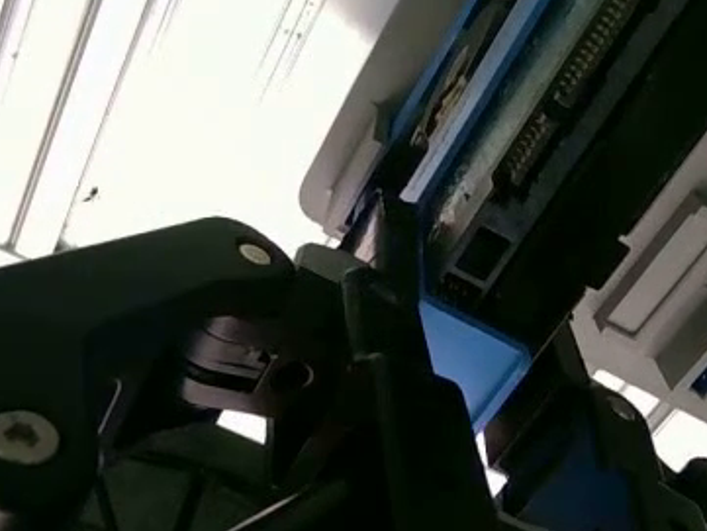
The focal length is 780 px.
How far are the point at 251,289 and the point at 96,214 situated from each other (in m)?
0.208

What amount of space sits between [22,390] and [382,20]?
0.682 feet

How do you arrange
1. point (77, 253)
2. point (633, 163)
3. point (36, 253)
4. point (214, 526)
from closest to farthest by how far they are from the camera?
point (77, 253) < point (633, 163) < point (36, 253) < point (214, 526)

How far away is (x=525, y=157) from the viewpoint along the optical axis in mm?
125

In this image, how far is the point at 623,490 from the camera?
0.095 m

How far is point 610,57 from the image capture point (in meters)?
0.117

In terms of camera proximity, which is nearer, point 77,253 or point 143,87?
point 77,253

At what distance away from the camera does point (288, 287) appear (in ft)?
0.354

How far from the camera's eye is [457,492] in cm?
7.8

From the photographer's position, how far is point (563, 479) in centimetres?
11.1

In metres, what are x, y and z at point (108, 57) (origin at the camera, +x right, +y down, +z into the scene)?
(-0.080, -0.068, 0.267)

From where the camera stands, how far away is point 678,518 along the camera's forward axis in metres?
0.091

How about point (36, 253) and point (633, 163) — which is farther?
point (36, 253)

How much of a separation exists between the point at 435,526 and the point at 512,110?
0.079 meters

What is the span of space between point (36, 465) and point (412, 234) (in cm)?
8.4

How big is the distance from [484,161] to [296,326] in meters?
0.047

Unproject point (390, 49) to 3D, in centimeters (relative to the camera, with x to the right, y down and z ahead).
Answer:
(1.2, -6.9, 25.4)

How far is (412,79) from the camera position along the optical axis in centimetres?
25.6

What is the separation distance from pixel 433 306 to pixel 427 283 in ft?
0.046

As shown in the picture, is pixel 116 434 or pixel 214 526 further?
pixel 214 526

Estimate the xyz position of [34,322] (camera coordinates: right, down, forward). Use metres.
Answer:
(-0.032, 0.006, 0.081)

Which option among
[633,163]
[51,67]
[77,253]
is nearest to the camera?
[77,253]

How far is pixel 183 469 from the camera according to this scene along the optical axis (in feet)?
4.411
